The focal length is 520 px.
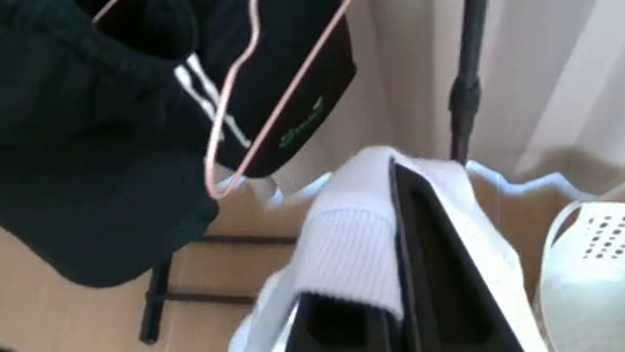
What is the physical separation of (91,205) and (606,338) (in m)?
1.128

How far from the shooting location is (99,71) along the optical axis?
18.24 inches

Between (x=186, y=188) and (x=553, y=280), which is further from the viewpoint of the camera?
(x=553, y=280)

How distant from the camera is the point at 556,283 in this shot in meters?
1.212

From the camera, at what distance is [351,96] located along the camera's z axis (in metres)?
1.062

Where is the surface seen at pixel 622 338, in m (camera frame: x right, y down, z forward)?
(0.710, 0.371, 1.139)

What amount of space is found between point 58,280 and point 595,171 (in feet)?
4.762

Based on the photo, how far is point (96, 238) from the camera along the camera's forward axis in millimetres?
609

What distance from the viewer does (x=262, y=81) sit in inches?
25.68

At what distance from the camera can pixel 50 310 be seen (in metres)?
1.457

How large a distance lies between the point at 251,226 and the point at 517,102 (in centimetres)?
77.9

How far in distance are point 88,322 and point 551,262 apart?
1.176 metres

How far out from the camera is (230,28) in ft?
1.925

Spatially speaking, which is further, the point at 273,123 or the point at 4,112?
the point at 273,123

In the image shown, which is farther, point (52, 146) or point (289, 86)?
point (289, 86)

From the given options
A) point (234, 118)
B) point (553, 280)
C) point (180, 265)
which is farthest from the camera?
point (180, 265)

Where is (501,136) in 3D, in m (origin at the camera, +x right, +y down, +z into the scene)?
(0.429, -0.089, 1.173)

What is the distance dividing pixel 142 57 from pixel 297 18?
0.819 ft

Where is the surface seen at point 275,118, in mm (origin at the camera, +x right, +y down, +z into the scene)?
(-47, -74, 701)

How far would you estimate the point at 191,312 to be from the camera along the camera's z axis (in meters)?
1.383

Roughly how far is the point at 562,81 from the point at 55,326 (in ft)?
4.520

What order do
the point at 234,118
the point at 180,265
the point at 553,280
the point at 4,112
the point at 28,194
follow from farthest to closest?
1. the point at 180,265
2. the point at 553,280
3. the point at 234,118
4. the point at 28,194
5. the point at 4,112

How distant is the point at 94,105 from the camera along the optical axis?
0.483m
